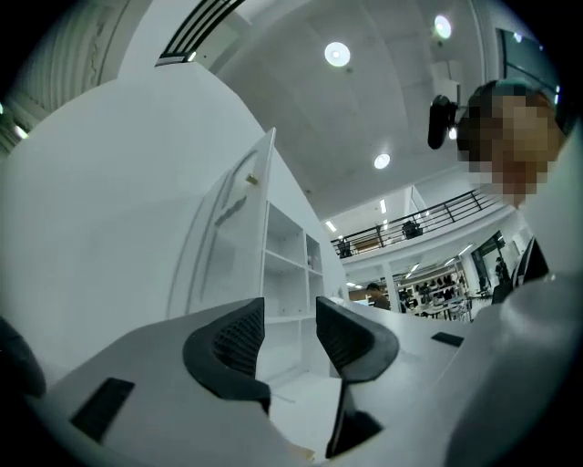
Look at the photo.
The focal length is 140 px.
[request] i need the depth for the spot at pixel (335, 174)
Measure in feet.
[reply] 18.8 ft
[request] Which is nearer to us in this shot, the spot at pixel (298, 113) or the spot at pixel (365, 235)?
[reply] the spot at pixel (298, 113)
[request] Find the distance between the spot at pixel (360, 195) and the spot at pixel (298, 113). Measure in feet.
[reply] 14.7 ft
[request] Give me the range from the camera to the spot at pixel (314, 176). Measure in feet.
[reply] 19.6 ft
[request] From this vantage point, how far off is the spot at pixel (355, 179) (feet)?
[reply] 18.7 ft
[request] Is the spot at pixel (360, 195) less than 40 ft away from where the picture was taken?
[reply] yep
